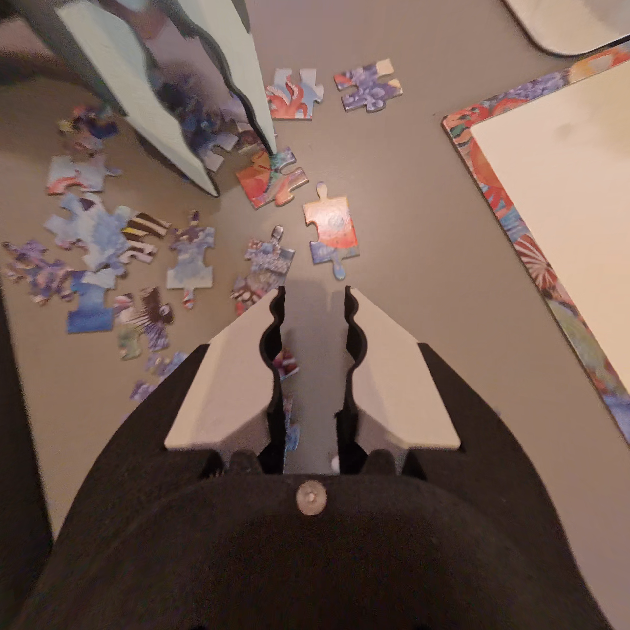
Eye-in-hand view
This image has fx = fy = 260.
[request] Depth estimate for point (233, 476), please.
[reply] 5.4 cm
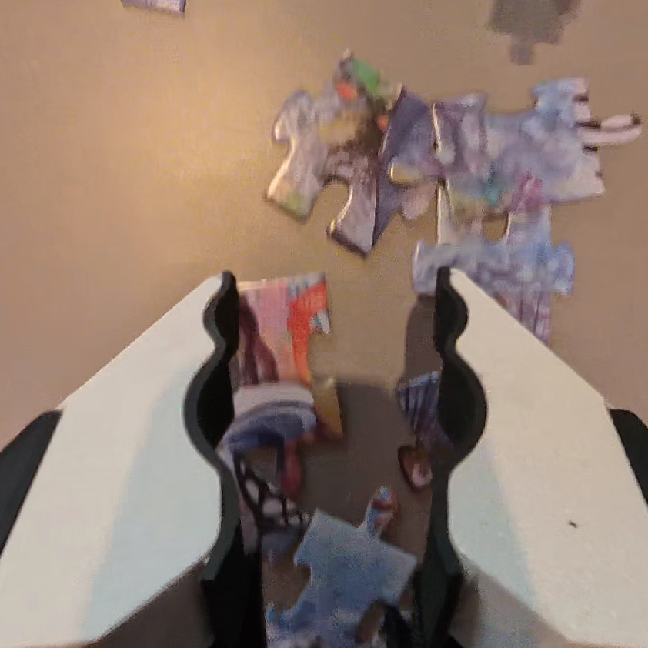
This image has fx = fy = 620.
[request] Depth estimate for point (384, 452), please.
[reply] 18.0 cm
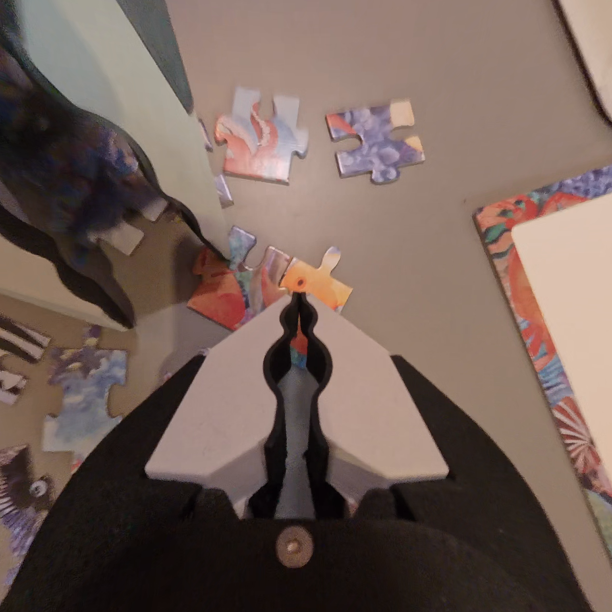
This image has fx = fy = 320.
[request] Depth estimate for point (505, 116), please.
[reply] 18.7 cm
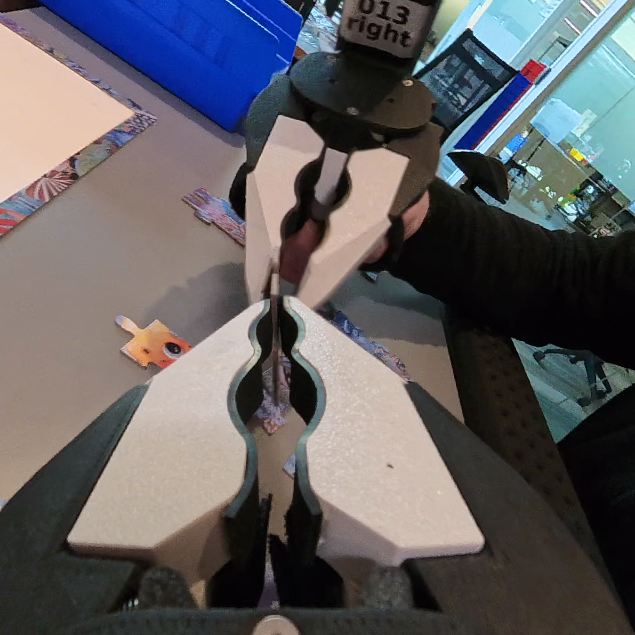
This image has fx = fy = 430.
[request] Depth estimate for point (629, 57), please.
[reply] 391.3 cm
